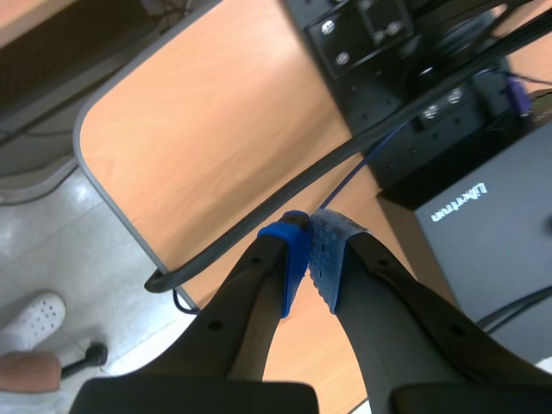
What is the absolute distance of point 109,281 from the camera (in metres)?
1.051

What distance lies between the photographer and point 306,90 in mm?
339

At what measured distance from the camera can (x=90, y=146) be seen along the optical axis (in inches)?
12.30

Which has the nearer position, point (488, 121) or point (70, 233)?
point (488, 121)

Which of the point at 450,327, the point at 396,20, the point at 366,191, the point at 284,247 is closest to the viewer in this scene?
the point at 450,327

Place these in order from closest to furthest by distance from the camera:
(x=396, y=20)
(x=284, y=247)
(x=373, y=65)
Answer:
(x=284, y=247) < (x=396, y=20) < (x=373, y=65)

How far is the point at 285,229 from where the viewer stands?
11.2 centimetres

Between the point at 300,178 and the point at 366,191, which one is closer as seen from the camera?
the point at 300,178

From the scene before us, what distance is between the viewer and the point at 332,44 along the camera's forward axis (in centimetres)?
32.1

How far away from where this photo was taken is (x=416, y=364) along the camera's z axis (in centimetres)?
7.0

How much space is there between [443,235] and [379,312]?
265 mm

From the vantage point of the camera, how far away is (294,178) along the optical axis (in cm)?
33.0

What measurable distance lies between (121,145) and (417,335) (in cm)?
31.7

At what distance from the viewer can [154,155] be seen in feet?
1.065

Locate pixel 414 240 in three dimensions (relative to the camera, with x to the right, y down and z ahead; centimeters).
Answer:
(13.8, 2.7, 34.4)

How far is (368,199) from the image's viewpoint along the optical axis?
378 millimetres

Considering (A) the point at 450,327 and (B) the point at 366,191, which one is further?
(B) the point at 366,191

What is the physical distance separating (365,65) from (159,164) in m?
0.224

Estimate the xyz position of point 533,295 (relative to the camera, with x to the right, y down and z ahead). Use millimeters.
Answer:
(195, 63, 256)

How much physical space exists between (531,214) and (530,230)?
0.017 m

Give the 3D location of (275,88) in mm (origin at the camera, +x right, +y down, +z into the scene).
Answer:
(-3, -123, 333)

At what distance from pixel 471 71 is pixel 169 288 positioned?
0.351 m

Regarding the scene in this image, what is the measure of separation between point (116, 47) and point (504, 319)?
55.7 centimetres
